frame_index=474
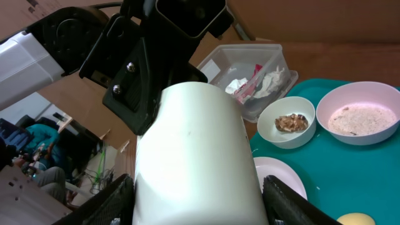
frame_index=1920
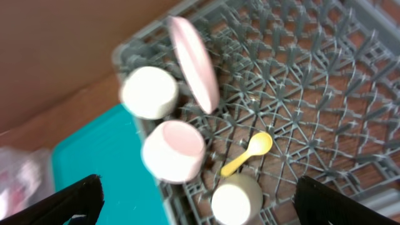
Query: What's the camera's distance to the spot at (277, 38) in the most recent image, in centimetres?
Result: 44.4 cm
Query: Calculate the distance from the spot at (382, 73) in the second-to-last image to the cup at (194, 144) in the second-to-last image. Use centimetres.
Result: 49.3 cm
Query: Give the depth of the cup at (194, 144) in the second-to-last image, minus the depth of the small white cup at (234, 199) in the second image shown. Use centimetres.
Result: -19.9 cm
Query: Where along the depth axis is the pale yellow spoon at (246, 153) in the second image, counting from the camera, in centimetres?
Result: 35.4 cm
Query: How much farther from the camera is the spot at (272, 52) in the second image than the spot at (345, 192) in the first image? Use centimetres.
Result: 13.4 cm
